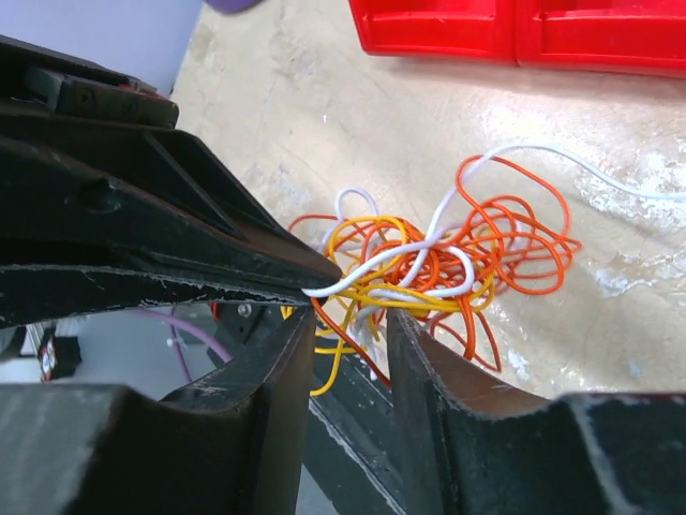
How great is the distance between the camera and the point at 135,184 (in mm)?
136

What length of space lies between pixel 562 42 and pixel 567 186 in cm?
7.8

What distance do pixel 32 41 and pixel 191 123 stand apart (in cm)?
19.5

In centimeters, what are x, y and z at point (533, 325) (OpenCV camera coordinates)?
(11.0, 3.7, 25.5)

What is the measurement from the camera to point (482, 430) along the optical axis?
46mm

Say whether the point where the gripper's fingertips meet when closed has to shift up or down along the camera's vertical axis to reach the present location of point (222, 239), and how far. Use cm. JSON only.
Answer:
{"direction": "up", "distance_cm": 2.5}

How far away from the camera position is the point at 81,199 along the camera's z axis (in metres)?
0.10

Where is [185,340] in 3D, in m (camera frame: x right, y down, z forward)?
(-0.188, 0.087, 0.477)

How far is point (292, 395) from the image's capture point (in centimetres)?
9.3

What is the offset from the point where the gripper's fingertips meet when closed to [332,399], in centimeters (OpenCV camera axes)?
(-1.4, 9.3, 19.4)

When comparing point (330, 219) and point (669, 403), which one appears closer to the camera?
point (669, 403)

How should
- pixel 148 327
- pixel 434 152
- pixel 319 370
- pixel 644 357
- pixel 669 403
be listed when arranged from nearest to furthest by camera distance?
1. pixel 669 403
2. pixel 644 357
3. pixel 434 152
4. pixel 319 370
5. pixel 148 327

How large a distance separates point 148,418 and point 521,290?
9.77 inches

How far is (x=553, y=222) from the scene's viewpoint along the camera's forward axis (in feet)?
0.83

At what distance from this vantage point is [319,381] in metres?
0.35

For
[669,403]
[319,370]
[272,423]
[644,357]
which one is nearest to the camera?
[669,403]

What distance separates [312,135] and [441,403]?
0.35m

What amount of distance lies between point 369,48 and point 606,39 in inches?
6.27

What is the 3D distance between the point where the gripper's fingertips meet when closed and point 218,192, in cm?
6.5

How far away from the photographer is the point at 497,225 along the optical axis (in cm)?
26.9

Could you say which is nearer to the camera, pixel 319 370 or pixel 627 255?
pixel 627 255

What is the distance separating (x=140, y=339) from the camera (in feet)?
1.79

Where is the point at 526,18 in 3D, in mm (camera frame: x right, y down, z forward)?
(92, -129, 219)

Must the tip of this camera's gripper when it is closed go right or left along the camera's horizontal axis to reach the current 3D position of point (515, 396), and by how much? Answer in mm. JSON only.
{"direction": "right", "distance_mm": 29}

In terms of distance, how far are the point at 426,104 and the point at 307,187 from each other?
0.13 metres

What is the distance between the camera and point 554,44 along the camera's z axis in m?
0.22

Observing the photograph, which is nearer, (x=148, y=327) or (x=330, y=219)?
(x=330, y=219)
